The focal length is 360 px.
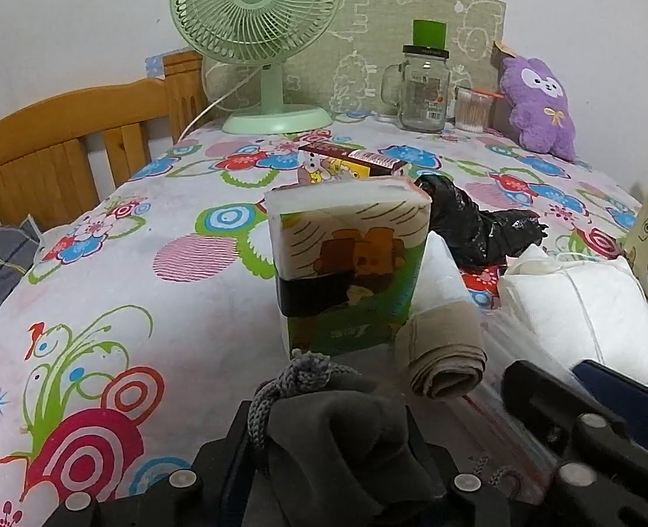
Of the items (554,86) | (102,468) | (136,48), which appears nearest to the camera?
(102,468)

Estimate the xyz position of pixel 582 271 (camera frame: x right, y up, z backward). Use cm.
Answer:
(12.6, 0.1, -14.4)

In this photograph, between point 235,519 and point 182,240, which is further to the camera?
point 182,240

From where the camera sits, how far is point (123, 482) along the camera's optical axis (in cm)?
9.6

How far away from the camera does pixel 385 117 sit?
2.005ft

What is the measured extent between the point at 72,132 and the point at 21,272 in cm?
31.5

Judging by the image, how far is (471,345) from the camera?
0.11m

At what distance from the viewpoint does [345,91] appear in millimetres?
627

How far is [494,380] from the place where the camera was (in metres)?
0.12

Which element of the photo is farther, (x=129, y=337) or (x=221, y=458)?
(x=129, y=337)

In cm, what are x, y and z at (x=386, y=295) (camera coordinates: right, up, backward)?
(2.3, -1.2, -13.3)

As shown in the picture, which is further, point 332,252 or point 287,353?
point 287,353

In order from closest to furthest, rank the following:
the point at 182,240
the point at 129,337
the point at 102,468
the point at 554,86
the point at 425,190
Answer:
the point at 102,468, the point at 129,337, the point at 425,190, the point at 182,240, the point at 554,86

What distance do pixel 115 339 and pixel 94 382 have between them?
2.8 cm

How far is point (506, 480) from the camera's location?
3.83 inches

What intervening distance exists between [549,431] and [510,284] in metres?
0.09

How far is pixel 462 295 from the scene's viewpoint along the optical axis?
0.456 ft

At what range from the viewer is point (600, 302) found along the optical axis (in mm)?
132

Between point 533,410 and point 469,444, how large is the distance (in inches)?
1.55

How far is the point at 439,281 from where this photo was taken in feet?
0.49

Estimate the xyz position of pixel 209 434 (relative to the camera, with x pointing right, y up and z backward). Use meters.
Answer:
(-0.042, -0.062, -0.117)

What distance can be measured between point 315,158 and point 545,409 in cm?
20.3

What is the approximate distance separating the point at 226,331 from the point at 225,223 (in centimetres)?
11.3
